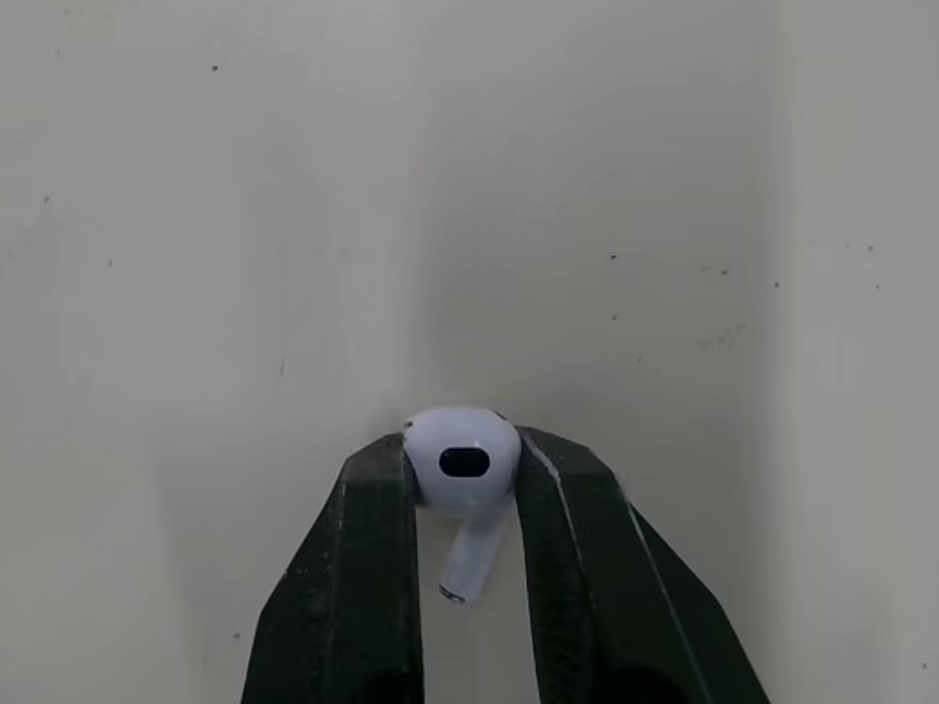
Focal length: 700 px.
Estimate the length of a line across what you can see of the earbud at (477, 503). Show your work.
True span ~ 2.4 cm
Endpoints: (452, 407), (493, 562)
Span in pixels = sqrt((493 - 452)**2 + (562 - 407)**2) = 160 px
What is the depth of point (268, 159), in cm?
10.4
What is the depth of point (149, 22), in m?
0.101
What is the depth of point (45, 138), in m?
0.105
